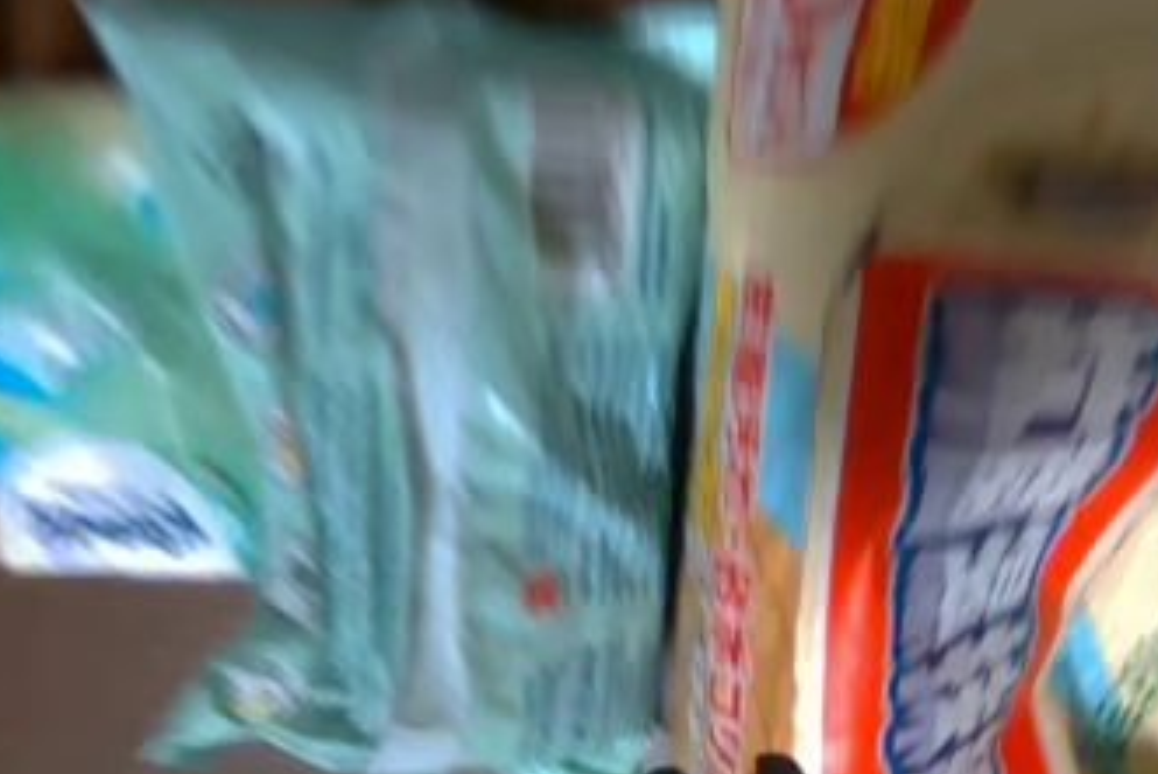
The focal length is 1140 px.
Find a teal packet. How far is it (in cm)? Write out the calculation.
Position in the image: (428, 159)
Opposite edges: (364, 772), (398, 3)
Apparent span = sqrt((398 - 364)^2 + (772 - 3)^2) = 770 px
True span ≈ 10.1 cm
Distance = focal length * true span / apparent span = 1140 * 10.1 / 770 = 15.0 cm
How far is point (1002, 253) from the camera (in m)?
0.114
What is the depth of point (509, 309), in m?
0.147
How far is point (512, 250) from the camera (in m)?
0.147
